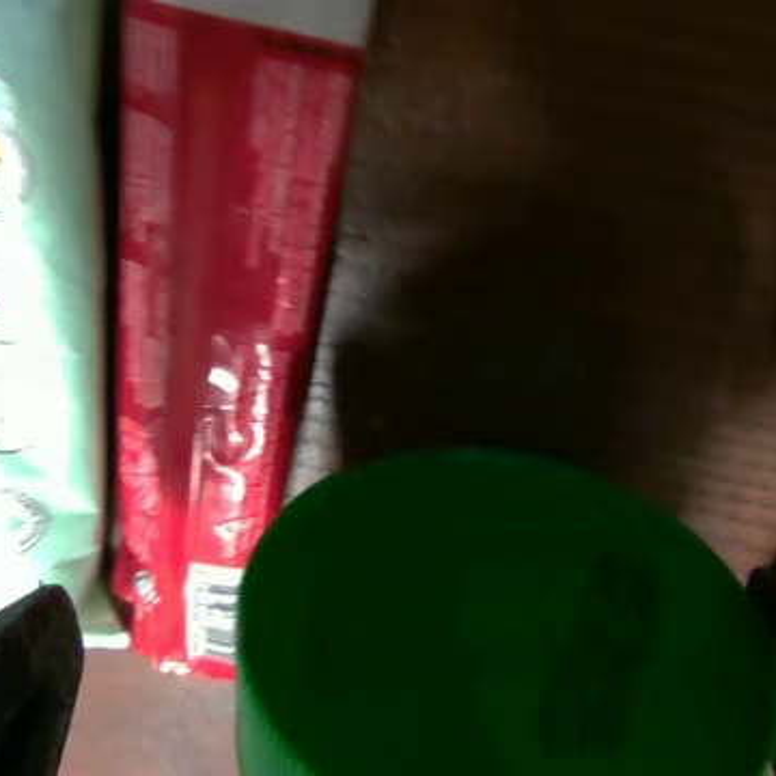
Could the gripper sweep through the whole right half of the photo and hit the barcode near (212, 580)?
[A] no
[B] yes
[A] no

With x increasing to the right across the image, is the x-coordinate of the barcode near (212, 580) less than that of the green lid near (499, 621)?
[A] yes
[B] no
[A] yes

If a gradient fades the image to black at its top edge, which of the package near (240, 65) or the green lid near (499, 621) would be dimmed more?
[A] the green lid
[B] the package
[B] the package

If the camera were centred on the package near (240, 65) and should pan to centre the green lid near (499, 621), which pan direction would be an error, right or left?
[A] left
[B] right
[A] left

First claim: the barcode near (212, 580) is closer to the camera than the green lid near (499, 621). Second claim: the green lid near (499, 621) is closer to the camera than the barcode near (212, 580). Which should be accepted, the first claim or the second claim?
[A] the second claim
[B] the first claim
[A] the second claim

